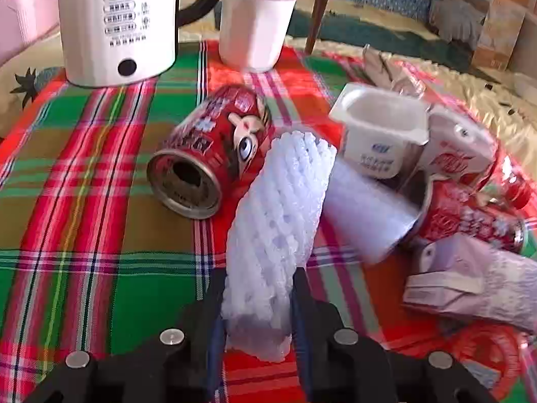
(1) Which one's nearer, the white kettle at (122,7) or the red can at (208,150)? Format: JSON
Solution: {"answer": "red can"}
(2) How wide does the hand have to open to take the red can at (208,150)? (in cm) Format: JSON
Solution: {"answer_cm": 4.5}
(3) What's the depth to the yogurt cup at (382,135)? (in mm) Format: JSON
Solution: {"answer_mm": 171}
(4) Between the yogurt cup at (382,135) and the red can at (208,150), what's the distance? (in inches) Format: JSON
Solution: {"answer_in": 3.9}
